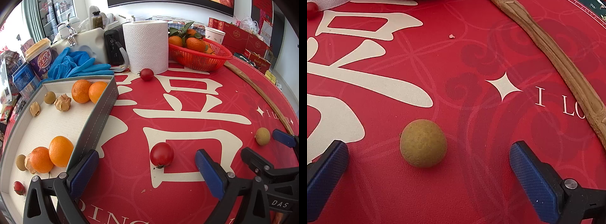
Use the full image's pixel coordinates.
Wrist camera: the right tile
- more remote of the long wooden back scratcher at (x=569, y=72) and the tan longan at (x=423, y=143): long wooden back scratcher
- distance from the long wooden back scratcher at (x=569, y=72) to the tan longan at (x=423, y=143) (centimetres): 14.1
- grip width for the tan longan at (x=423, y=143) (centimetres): 2.5
